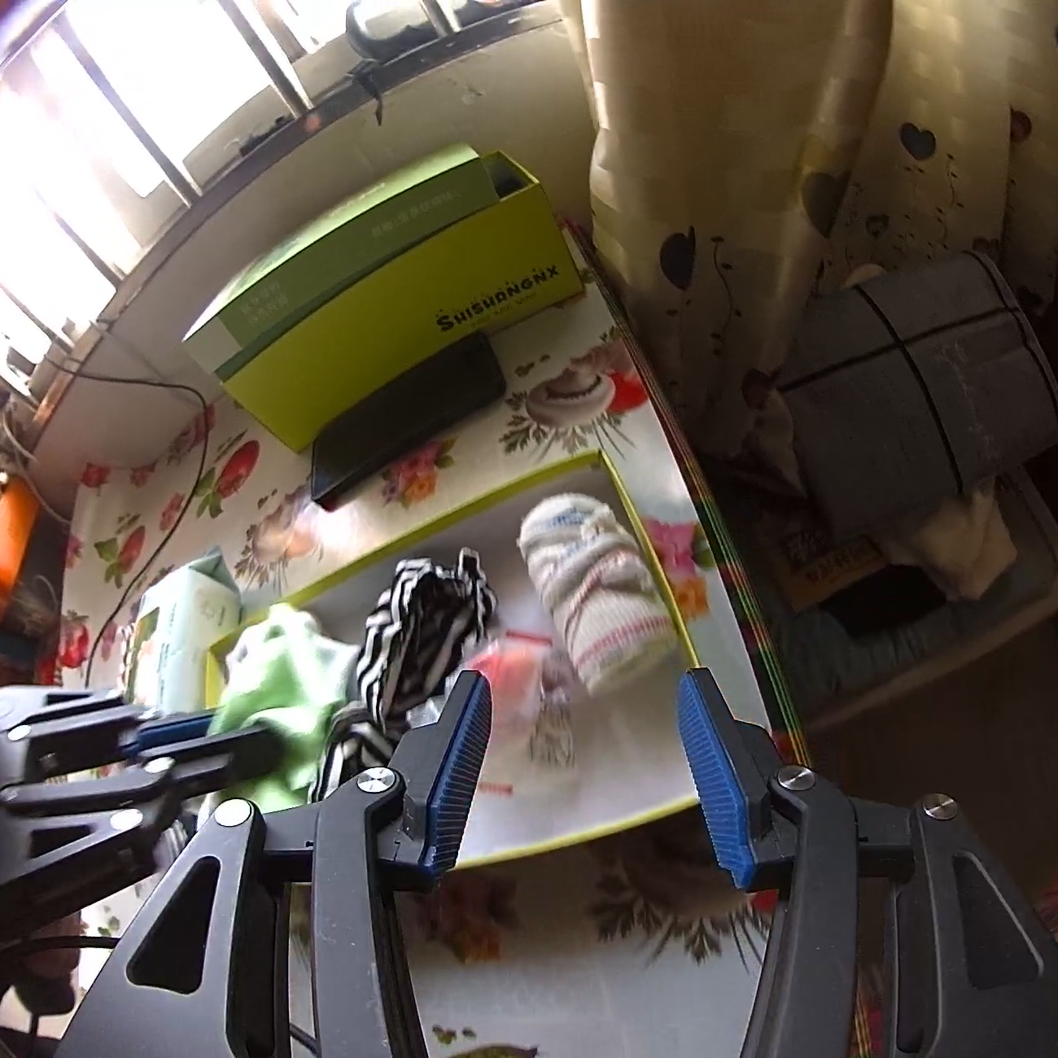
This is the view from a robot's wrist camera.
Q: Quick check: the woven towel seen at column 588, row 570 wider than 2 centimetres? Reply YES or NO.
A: YES
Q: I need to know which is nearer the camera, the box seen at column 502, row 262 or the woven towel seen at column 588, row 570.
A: The woven towel
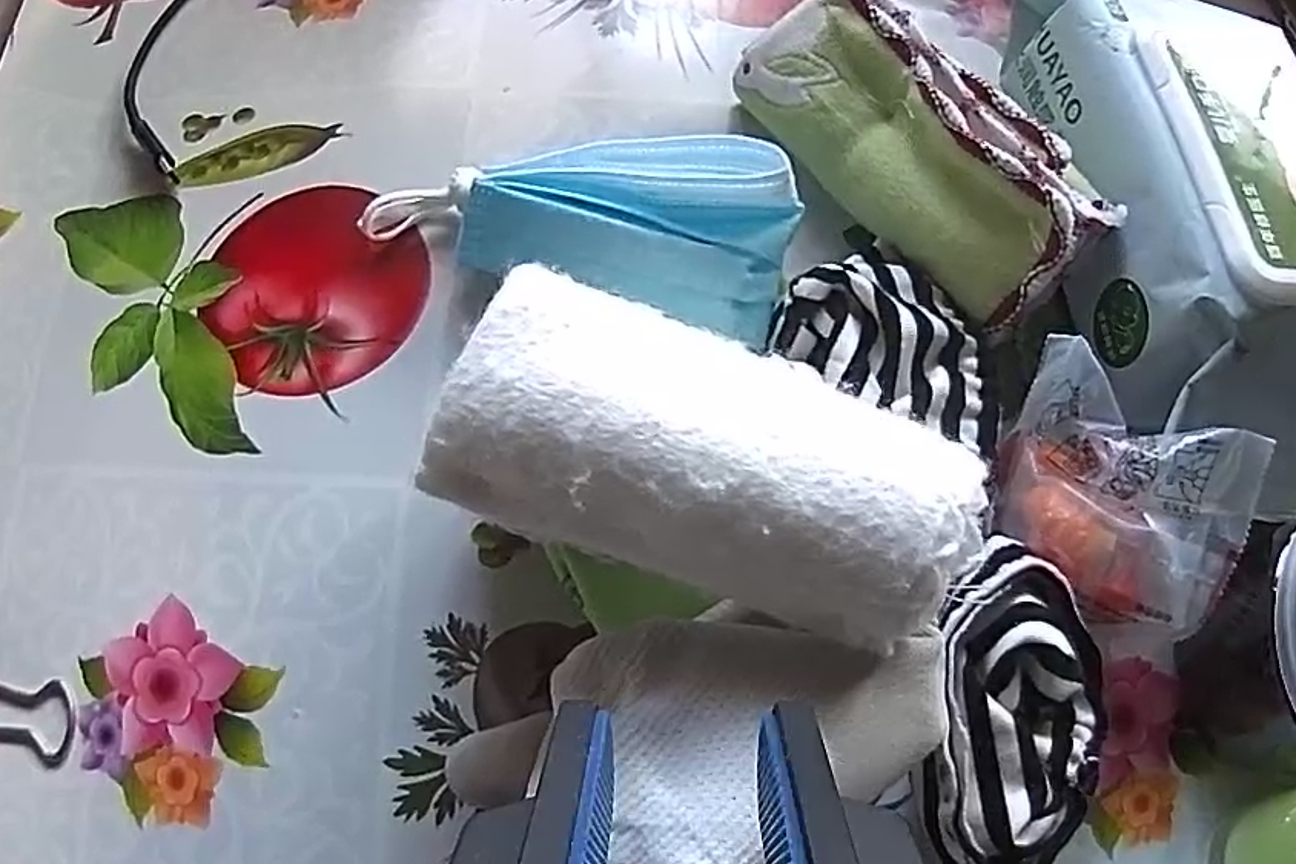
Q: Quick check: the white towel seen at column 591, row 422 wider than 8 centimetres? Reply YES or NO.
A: NO
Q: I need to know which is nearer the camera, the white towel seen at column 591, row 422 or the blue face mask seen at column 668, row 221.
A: The white towel
